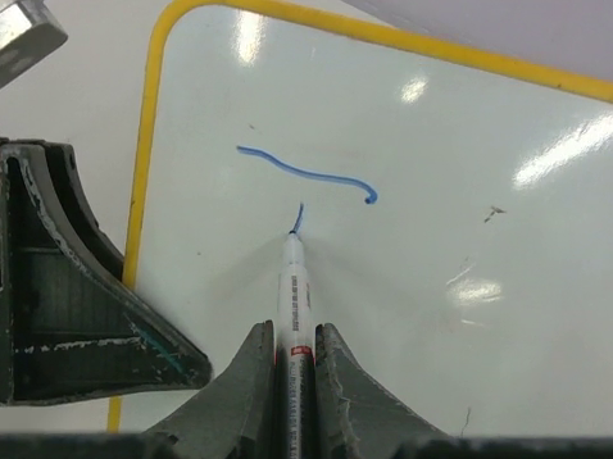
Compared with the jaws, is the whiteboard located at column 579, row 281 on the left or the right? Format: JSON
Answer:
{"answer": "right"}
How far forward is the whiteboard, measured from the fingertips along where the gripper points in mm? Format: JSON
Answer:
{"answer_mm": 29}
